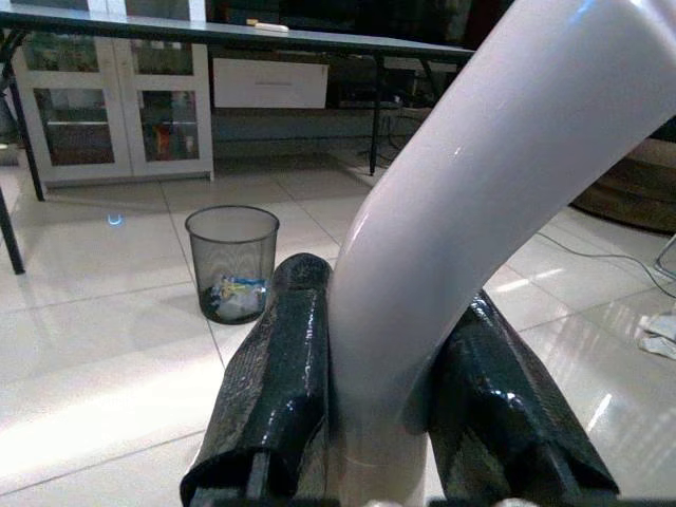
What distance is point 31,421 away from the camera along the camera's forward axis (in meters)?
0.78

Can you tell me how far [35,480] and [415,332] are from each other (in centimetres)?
89.2

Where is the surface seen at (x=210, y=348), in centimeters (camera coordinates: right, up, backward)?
(-29.3, -22.4, -97.7)

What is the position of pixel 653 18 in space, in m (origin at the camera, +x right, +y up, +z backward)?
(0.058, 0.043, -0.079)

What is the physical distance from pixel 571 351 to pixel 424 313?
1215mm

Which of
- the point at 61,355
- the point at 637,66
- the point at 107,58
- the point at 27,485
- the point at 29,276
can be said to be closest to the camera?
the point at 637,66

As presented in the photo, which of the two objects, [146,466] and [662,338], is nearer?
[146,466]

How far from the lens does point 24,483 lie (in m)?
0.69

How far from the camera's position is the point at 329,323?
0.07m

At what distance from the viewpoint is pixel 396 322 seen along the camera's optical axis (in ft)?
0.20

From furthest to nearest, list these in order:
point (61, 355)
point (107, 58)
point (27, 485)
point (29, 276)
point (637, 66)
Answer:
point (107, 58)
point (29, 276)
point (61, 355)
point (27, 485)
point (637, 66)

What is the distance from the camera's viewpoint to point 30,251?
49.38 inches

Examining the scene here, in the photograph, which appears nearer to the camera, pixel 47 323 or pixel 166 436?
pixel 166 436

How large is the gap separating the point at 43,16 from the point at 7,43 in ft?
0.73

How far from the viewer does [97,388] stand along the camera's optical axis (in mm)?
857

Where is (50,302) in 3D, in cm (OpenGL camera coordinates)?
(-72.2, -13.1, -106.3)

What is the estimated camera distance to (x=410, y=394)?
0.221ft

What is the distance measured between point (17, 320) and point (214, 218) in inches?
20.12

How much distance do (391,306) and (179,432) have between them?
33.87 inches

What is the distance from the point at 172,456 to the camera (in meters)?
0.75

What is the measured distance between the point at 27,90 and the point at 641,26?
1.80m

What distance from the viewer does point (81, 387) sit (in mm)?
856

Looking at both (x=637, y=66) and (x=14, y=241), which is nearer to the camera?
(x=637, y=66)
